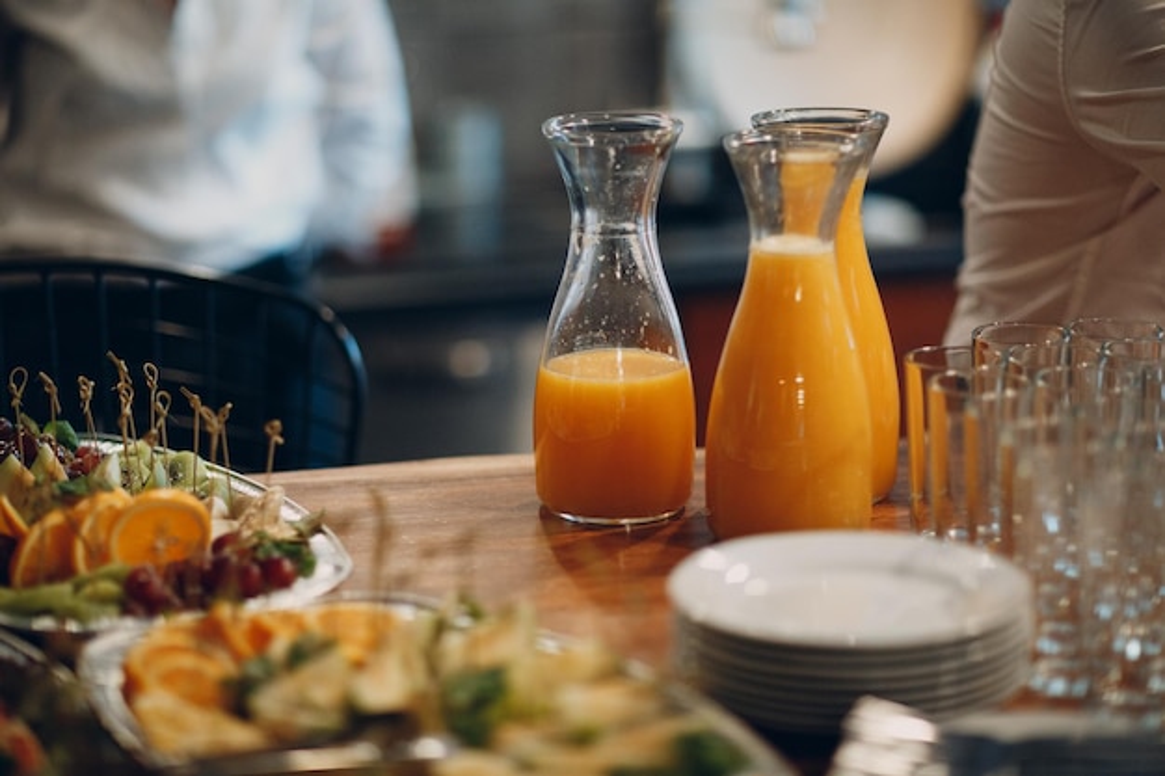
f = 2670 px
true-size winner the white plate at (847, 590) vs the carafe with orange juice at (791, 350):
The carafe with orange juice
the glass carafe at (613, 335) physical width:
0.3 ft
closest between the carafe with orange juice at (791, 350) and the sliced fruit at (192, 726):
The sliced fruit
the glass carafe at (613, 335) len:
0.9 ft
